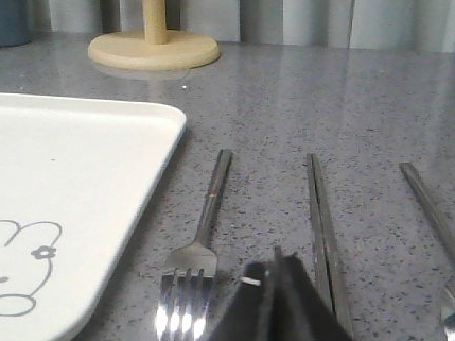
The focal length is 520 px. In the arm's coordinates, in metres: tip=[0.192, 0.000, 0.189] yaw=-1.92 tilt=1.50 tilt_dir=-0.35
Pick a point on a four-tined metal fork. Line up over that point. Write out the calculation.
Four-tined metal fork: at (196, 259)
Where the gripper would land: below the picture
Gap right in the picture ≈ -0.037 m
Gap up in the picture ≈ 0.107 m
Picture right, in the arm's axes = (cos(yaw), sin(yaw)) = (cos(-1.92), sin(-1.92)) = (-0.342, -0.940)
Picture up, in the arm's axes = (-sin(yaw), cos(yaw)) = (0.940, -0.342)
Move = gap right · picture right + gap up · picture up = -0.037 · (-0.342, -0.940) + 0.107 · (0.940, -0.342) = (0.113, -0.002) m
New position = tip + move = (0.192, 0.000) + (0.113, -0.002) = (0.305, -0.002) m
Length of the move = √(0.113² + (-0.002)²) = 0.113 m
Lined up already (within 0.02 m)? 0.113 ≥ 0.02, so no
